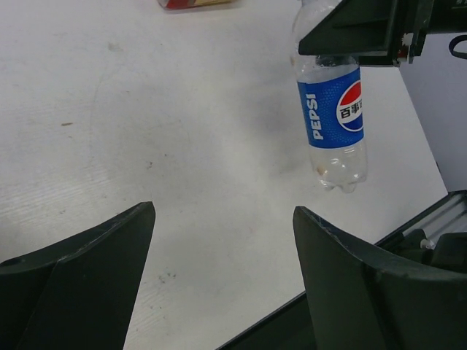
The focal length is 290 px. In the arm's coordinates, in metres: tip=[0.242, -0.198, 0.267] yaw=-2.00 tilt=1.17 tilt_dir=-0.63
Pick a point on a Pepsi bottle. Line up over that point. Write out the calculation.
Pepsi bottle: pixel (332, 124)
Spot straight below the gripper: (144, 232)
Error right in the image ~ 0.154 m
Error up in the image ~ 0.110 m
Image right, in the arm's axes = (cos(yaw), sin(yaw)) = (cos(-2.00), sin(-2.00)) = (-0.416, -0.909)
Image up, in the arm's axes = (-sin(yaw), cos(yaw)) = (0.909, -0.416)
Move = error right * image right + error up * image up = 0.154 * (-0.416, -0.909) + 0.110 * (0.909, -0.416) = (0.036, -0.186) m
New position = tip + move = (0.242, -0.198) + (0.036, -0.186) = (0.278, -0.384) m
Length of the move = sqrt(0.036**2 + (-0.186)**2) = 0.189 m
Lined up to begin with (within 0.02 m)? 0.189 >= 0.02, so no
